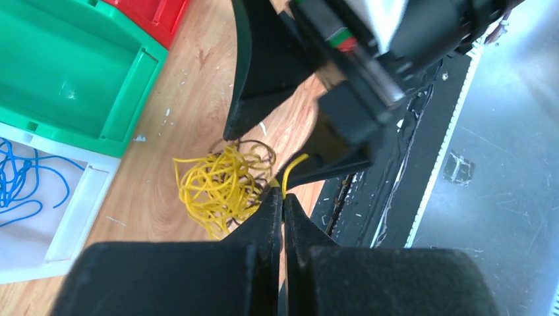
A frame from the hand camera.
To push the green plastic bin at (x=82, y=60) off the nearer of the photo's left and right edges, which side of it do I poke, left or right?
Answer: right
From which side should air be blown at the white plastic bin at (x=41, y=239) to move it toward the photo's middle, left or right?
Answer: left
